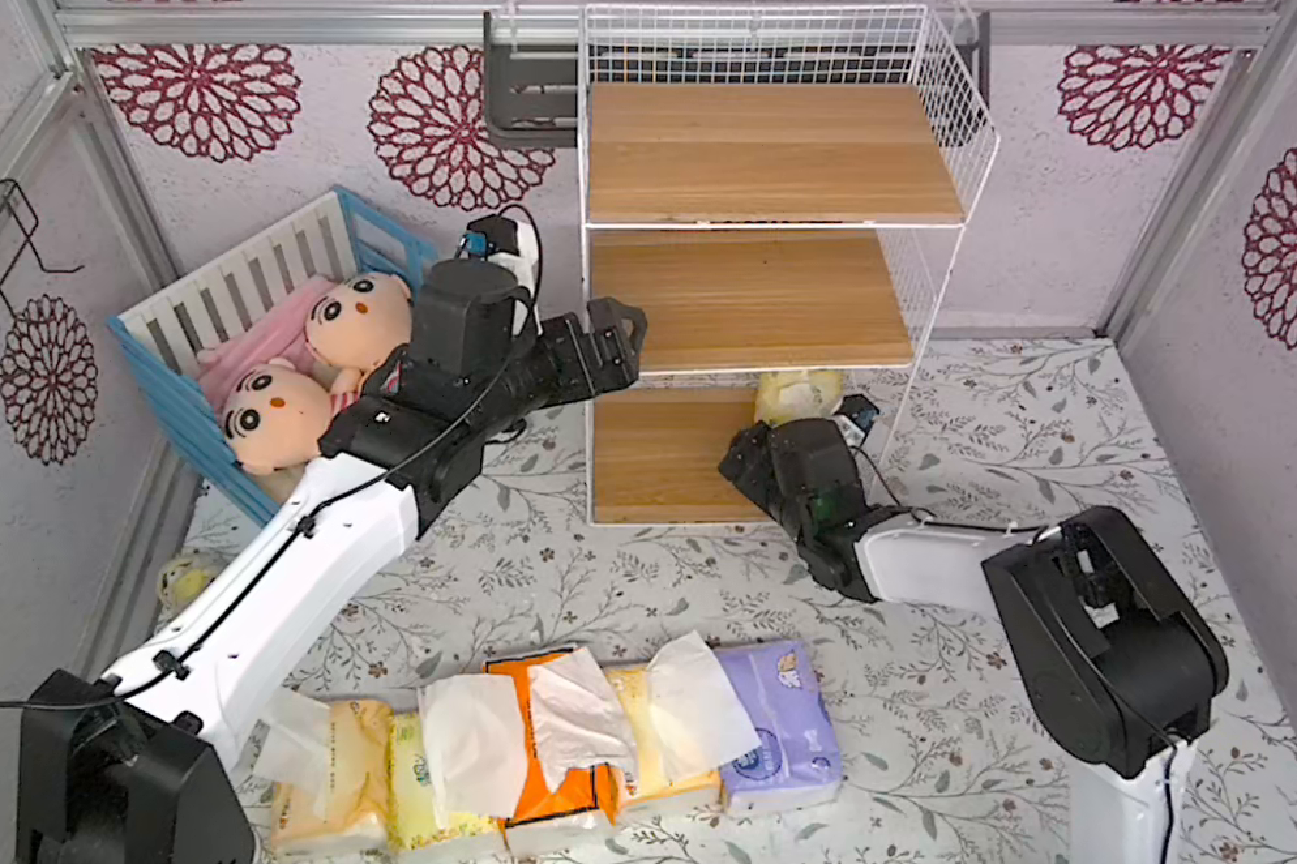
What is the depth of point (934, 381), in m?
1.200
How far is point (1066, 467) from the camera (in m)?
1.114
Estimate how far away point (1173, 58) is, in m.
1.011
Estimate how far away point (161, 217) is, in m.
1.139
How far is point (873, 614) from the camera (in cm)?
99.4
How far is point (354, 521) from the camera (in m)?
0.530
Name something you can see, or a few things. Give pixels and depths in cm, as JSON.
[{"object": "orange tissue pack", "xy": [578, 747], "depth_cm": 79.9}, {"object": "yellow-green tissue box", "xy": [453, 758], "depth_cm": 82.2}, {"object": "purple tissue pack", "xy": [800, 752], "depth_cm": 85.0}, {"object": "pale yellow tissue pack", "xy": [684, 725], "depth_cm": 85.3}, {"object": "white wire wooden shelf", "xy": [782, 193], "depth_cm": 76.8}, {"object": "blue white toy crib", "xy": [170, 332], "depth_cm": 100.5}]
